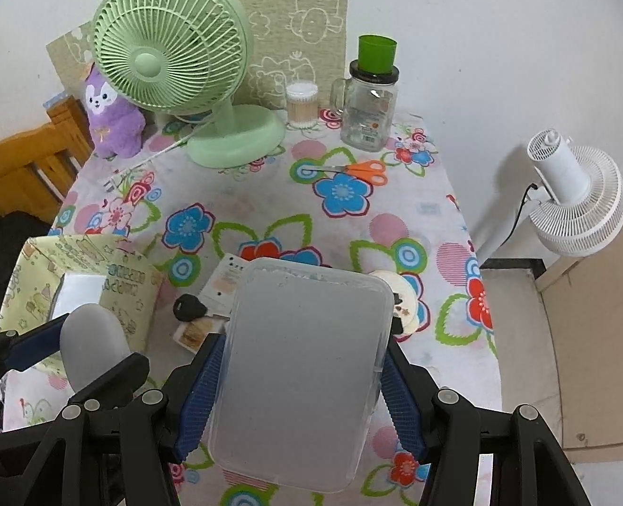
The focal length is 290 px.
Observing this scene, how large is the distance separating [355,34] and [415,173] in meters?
0.27

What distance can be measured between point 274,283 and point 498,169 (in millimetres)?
797

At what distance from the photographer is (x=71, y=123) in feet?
1.40

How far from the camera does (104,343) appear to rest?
0.11 m

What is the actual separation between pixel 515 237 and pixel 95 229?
132.0 cm

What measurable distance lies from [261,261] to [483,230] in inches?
39.11

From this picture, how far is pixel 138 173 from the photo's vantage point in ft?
1.46

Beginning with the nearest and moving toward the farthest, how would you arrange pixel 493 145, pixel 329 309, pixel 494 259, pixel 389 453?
pixel 329 309 < pixel 389 453 < pixel 493 145 < pixel 494 259

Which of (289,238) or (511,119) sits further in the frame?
(511,119)

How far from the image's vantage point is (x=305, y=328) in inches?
3.87

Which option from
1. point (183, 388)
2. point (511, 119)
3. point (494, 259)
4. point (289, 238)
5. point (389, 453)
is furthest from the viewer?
point (494, 259)

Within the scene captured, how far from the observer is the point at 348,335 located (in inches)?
3.82

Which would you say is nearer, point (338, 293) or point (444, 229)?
point (338, 293)

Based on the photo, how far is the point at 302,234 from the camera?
14.64 inches

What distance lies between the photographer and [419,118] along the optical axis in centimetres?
52.2

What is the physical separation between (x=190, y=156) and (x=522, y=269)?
1461 mm

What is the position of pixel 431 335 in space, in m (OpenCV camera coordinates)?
(0.138, 0.092, 0.302)

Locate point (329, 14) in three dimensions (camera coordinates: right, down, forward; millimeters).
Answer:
(35, -402, 370)

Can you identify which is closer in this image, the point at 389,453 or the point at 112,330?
the point at 112,330

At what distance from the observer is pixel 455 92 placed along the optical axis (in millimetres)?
484

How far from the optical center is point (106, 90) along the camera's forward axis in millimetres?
371

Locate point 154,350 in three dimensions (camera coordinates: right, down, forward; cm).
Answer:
(-18.1, 11.1, 29.0)

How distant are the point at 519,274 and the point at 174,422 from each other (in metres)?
1.52
